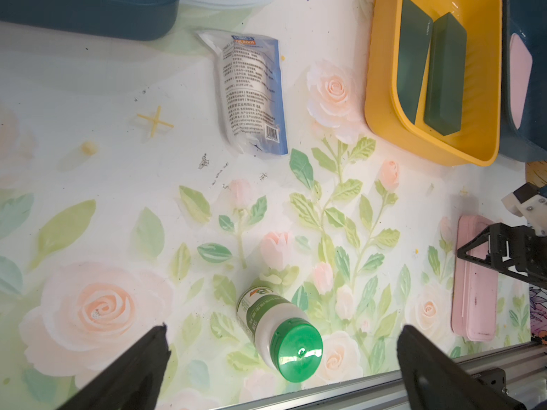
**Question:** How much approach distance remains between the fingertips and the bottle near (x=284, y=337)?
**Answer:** The bottle near (x=284, y=337): 5.5 cm.

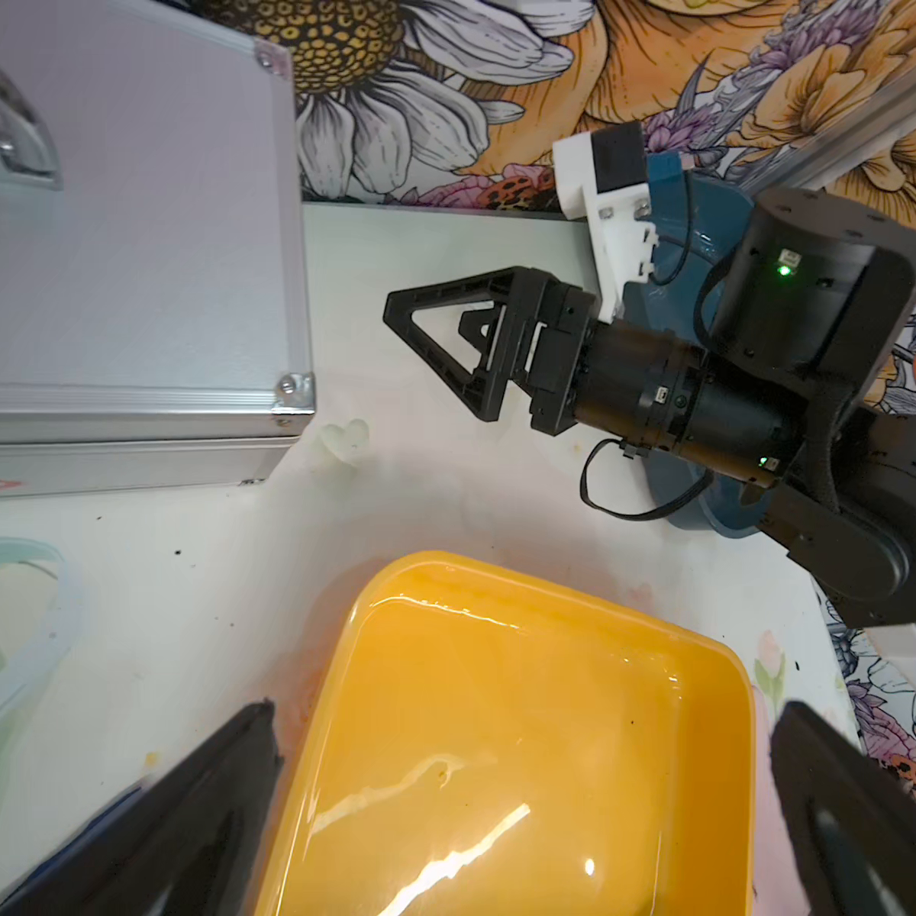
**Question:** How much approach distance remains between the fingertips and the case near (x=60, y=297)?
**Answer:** The case near (x=60, y=297): 10.7 cm.

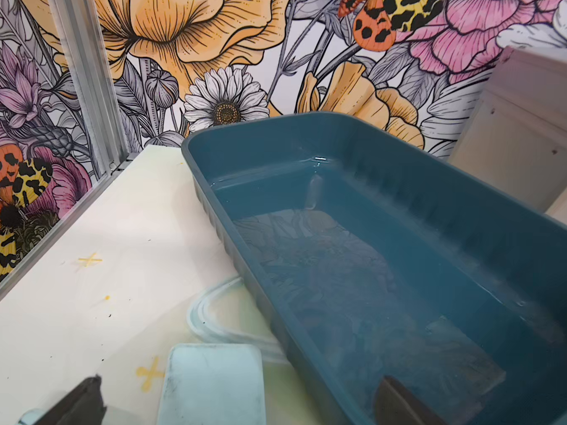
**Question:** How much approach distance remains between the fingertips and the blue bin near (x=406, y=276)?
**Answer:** The blue bin near (x=406, y=276): 16.5 cm.

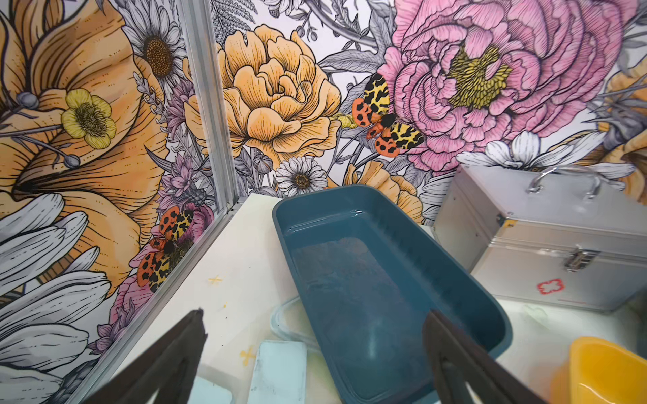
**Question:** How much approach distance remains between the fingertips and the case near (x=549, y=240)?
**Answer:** The case near (x=549, y=240): 19.4 cm.

